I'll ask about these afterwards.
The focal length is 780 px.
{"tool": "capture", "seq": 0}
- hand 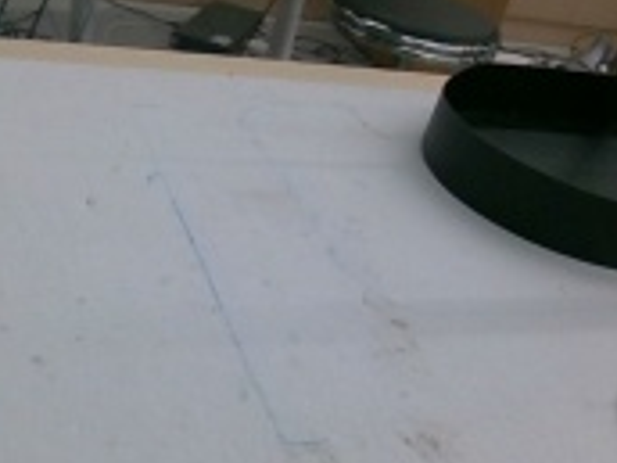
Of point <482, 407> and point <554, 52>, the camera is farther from point <554, 52>.
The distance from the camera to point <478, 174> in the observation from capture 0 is 0.354m.
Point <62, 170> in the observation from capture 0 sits 0.303m from the camera.
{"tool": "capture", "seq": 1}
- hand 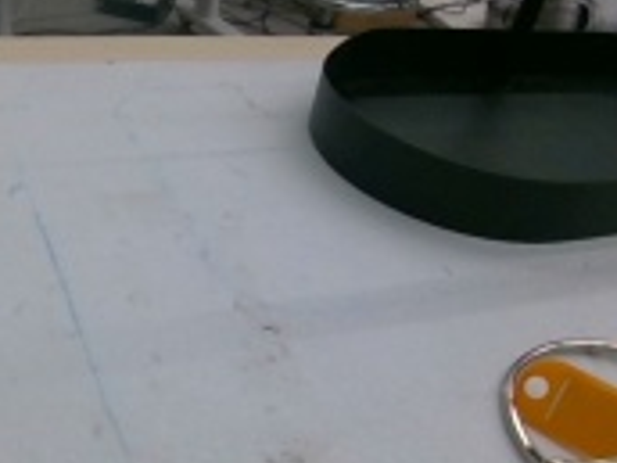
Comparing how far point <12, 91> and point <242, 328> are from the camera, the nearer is point <242, 328>.
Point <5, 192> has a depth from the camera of 0.290m.
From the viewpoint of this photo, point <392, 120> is 0.408m away.
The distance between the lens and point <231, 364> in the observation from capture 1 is 0.239m.
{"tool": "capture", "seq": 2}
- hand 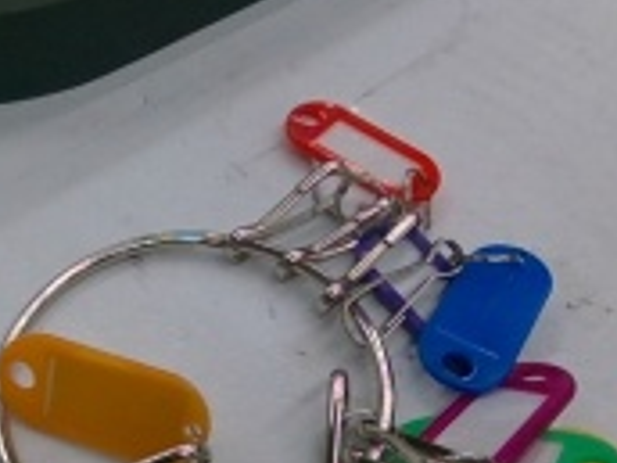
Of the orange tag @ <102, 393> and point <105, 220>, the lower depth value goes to the orange tag @ <102, 393>.
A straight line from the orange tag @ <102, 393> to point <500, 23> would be 0.199m long.
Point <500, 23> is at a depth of 0.285m.
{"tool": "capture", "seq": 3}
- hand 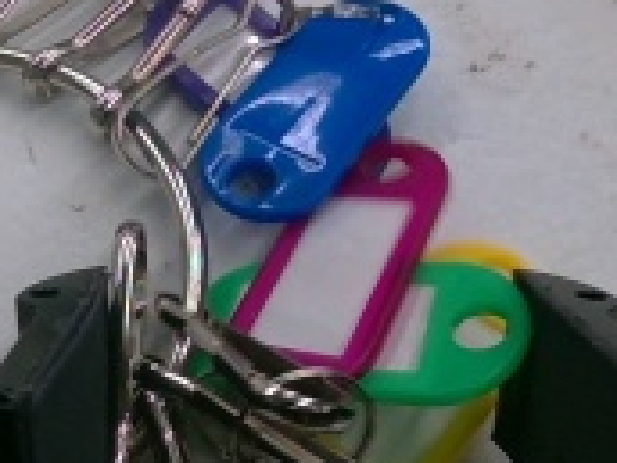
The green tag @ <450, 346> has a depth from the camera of 0.089m.
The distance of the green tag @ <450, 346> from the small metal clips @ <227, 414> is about 0.027m.
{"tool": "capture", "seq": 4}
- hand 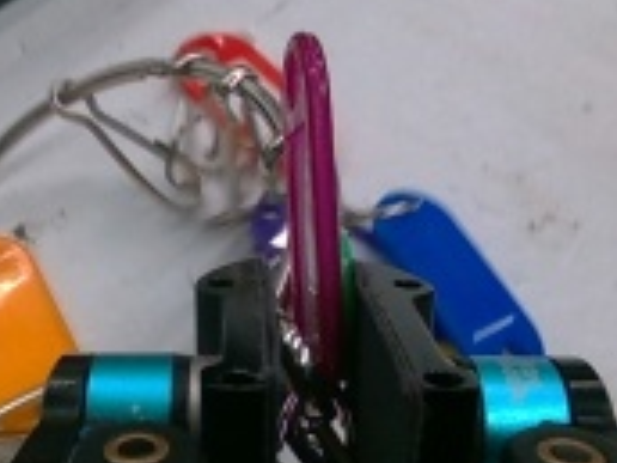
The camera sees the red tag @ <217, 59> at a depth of 0.188m.
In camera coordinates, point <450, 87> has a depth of 0.205m.
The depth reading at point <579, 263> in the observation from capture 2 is 0.218m.
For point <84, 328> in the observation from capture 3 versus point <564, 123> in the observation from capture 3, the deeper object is point <564, 123> in the observation from capture 3.
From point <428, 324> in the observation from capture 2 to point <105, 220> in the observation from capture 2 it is 0.087m.
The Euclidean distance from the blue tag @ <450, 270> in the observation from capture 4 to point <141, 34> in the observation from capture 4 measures 0.103m.
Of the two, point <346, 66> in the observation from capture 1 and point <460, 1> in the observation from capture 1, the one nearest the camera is point <346, 66> in the observation from capture 1.
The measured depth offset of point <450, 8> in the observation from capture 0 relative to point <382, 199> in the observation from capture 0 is 1.161m.
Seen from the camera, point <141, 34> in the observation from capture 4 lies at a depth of 0.205m.
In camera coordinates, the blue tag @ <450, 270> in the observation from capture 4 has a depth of 0.162m.
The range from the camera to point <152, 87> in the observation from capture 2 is 0.238m.
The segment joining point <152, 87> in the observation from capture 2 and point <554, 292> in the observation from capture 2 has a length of 0.130m.
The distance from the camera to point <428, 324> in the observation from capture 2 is 0.188m.
